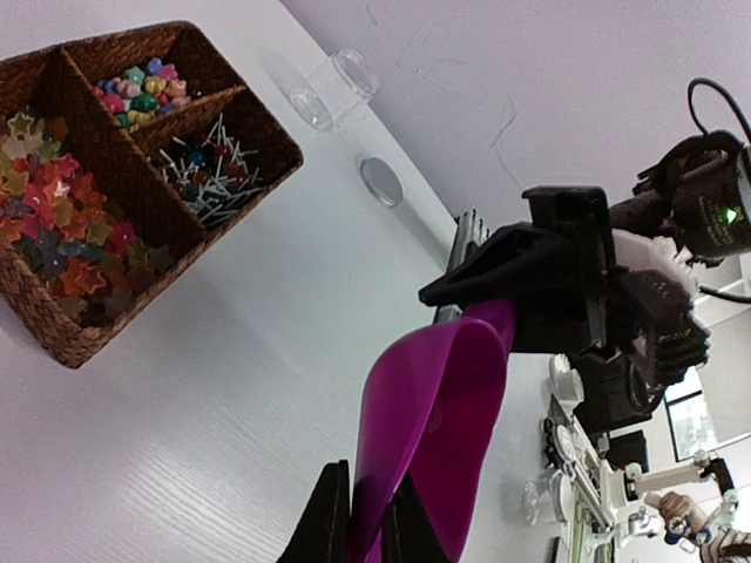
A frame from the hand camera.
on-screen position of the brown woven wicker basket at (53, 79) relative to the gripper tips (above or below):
above
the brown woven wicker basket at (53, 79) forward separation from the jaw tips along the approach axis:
18.6 centimeters
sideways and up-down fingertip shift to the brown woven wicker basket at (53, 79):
22.9 centimeters left, 12.9 centimeters up
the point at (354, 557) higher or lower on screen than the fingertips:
lower
